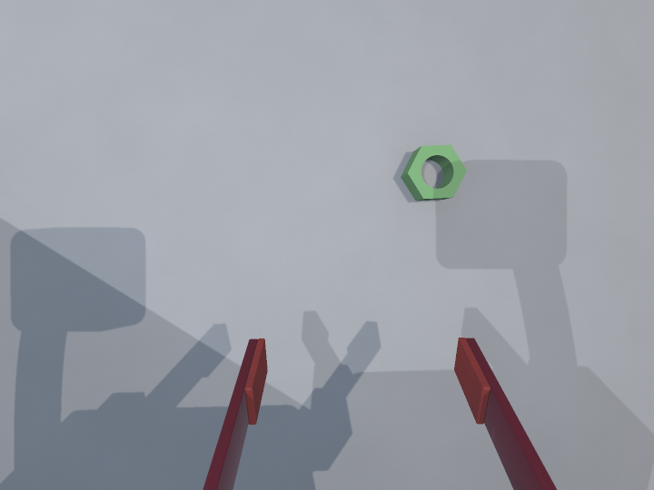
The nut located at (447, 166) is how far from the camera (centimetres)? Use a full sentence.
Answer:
Along the camera's viewing axis, the nut located at (447, 166) is 20.1 cm out.
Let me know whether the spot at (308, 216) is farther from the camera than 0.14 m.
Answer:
yes
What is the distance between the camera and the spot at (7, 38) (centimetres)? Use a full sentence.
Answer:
The estimated depth of the spot at (7, 38) from the camera is 19.0 cm.
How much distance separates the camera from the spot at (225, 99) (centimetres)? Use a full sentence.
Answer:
The spot at (225, 99) appears at a camera distance of 19.9 cm.
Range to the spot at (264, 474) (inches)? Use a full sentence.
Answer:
In camera coordinates, the spot at (264, 474) has a depth of 8.1 in.
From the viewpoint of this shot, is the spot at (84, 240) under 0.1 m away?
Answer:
no
